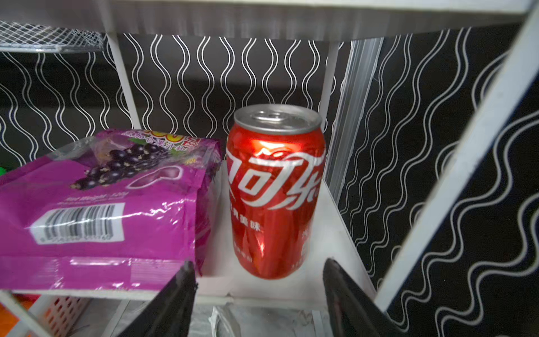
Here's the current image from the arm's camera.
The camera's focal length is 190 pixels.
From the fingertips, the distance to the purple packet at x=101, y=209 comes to 10.0 centimeters.
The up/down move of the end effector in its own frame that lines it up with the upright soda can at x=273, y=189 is 3.0 centimeters up.
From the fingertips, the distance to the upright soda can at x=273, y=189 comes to 3.9 centimeters.
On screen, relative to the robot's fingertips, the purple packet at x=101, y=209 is higher.
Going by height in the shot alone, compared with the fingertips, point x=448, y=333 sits lower.
